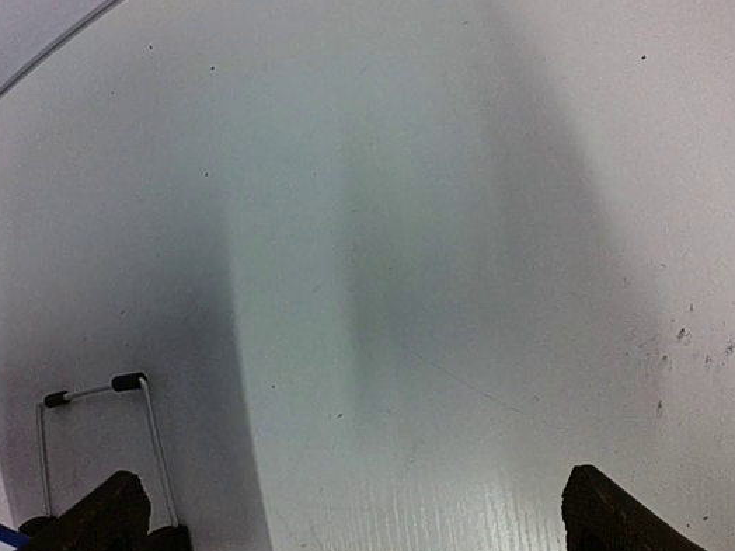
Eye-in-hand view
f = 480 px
Estimate how far from the lens the spot at pixel (514, 328) is.
Answer: 21.7 cm
I need the actual distance from the spot at pixel (258, 513) to the spot at pixel (543, 495), not the on-screen one.
Answer: 15.3 cm
i need the depth for the spot at pixel (246, 351)
Answer: 26.6 cm
What's the camera depth reading for the spot at pixel (543, 495)?
Answer: 19.8 cm
Which of these two is further from the camera: the spot at pixel (258, 513), the spot at pixel (56, 366)?
Answer: the spot at pixel (56, 366)
The spot at pixel (601, 9) and the spot at pixel (282, 117): which is further from the camera?
Answer: the spot at pixel (282, 117)
How far do you reckon the spot at pixel (56, 366) is from the spot at pixel (246, 351)?
Answer: 19.5 cm
